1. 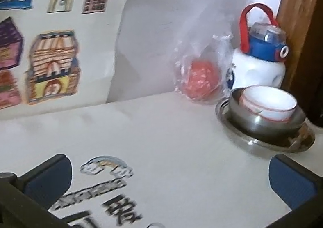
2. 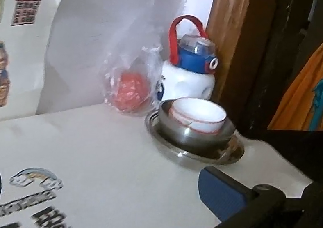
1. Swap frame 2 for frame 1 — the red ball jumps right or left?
right
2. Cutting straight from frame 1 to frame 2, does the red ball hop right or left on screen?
left
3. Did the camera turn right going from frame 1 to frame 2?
yes
